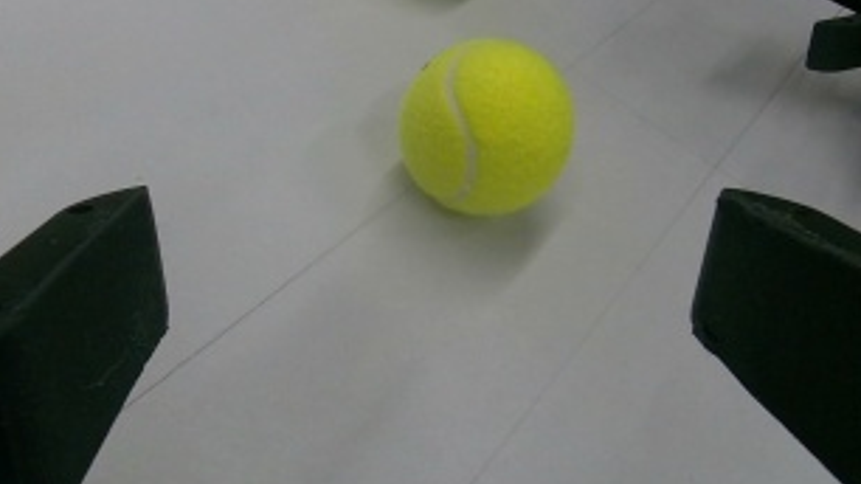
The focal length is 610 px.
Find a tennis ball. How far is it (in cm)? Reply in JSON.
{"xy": [488, 99], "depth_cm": 20.6}
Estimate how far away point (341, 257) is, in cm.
22.9
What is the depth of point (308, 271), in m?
0.222
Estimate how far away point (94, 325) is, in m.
0.078
